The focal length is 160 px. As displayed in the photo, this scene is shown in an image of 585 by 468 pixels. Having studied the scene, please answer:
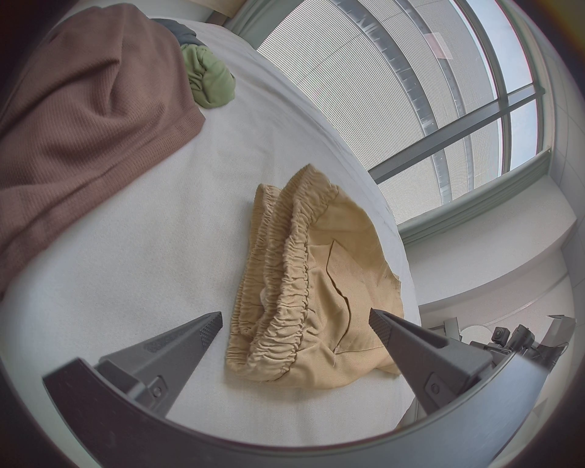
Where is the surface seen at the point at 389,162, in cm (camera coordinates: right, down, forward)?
(86.3, -64.4, 119.7)

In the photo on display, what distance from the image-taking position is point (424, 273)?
4.935ft

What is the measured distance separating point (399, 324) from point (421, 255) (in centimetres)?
216.8

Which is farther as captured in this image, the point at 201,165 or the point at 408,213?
the point at 408,213

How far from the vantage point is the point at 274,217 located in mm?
111

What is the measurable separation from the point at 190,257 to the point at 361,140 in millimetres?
1428

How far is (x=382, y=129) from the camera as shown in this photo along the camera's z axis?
999 millimetres

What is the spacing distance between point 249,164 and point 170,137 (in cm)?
9.3

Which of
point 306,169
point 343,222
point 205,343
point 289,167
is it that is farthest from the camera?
point 289,167

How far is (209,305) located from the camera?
9.3cm

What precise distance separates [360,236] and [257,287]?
0.14 meters

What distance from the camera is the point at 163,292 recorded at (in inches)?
2.97

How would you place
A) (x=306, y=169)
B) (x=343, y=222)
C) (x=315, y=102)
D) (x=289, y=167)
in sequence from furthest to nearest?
(x=315, y=102) → (x=289, y=167) → (x=343, y=222) → (x=306, y=169)

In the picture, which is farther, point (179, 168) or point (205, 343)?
point (179, 168)

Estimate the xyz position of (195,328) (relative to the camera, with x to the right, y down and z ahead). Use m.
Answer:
(-0.047, 0.046, 0.062)

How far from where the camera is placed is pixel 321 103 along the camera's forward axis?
2.966 ft

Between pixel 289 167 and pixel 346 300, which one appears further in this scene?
pixel 289 167

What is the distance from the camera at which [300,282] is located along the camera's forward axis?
3.77 inches

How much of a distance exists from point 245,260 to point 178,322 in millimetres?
69

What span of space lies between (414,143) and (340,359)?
1.64 m

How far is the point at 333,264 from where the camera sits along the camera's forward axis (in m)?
0.17

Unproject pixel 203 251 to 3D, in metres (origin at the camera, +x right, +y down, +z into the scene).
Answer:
(-0.065, 0.012, 0.105)

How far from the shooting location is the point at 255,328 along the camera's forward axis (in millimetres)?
94
